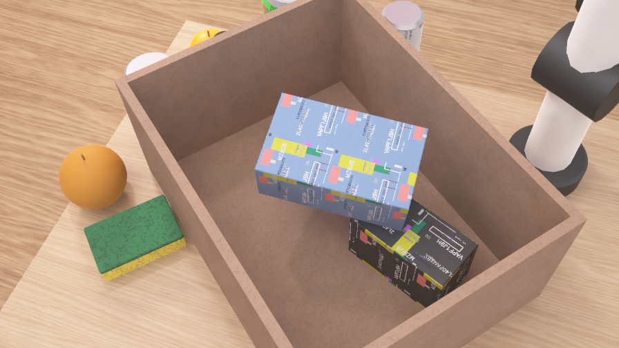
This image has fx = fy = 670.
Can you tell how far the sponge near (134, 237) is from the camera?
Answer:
I'd estimate 77.5 cm.
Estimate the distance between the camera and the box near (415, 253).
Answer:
69.6 cm from the camera.
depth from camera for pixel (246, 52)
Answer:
78.7 cm or so.
